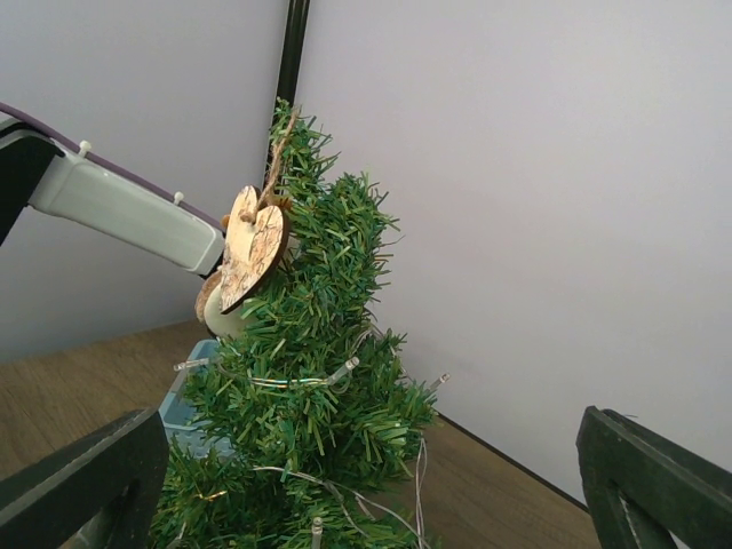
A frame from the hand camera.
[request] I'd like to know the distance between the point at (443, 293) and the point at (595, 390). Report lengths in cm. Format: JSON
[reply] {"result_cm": 29}
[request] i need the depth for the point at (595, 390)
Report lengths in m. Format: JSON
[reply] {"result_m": 0.67}
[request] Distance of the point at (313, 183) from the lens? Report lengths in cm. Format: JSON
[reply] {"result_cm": 26}
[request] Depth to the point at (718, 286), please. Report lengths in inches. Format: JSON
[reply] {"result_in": 22}
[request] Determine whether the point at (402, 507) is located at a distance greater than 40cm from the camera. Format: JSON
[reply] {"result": true}
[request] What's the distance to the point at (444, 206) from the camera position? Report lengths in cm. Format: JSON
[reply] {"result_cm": 78}
